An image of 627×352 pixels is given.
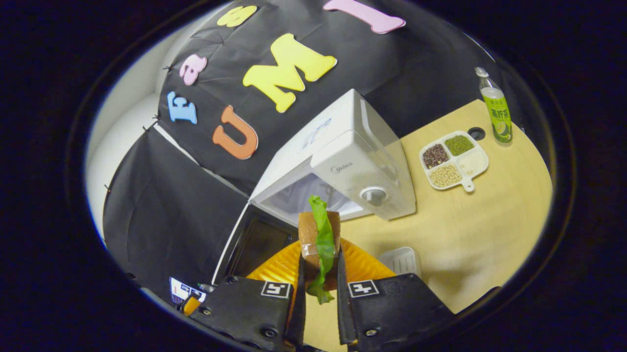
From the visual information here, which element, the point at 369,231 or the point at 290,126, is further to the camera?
the point at 290,126

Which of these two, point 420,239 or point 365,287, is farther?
point 420,239

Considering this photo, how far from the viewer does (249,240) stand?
414 millimetres

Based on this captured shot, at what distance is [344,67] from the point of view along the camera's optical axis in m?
0.42

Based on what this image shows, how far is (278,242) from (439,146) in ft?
2.00

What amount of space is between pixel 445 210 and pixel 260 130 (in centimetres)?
82.5

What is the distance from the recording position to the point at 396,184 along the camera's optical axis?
0.24 metres

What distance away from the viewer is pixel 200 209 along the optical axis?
3.039ft

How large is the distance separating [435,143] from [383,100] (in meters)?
0.27

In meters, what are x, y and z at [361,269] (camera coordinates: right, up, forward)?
(0.033, -0.070, 0.088)

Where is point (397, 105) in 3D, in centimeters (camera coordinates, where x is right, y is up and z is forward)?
(31.9, 32.5, 47.9)

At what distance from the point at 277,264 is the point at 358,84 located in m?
0.63

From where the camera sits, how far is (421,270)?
20.2 cm

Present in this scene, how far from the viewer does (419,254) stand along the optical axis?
0.23 metres

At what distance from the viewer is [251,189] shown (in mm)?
1148

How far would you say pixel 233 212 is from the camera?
1.10 m

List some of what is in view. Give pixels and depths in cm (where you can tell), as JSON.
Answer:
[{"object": "white box-shaped microwave oven", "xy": [343, 156], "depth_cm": 20.5}, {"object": "pale wooden table", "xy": [470, 234]}, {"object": "green lettuce leaf", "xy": [321, 240], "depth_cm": 10.8}]
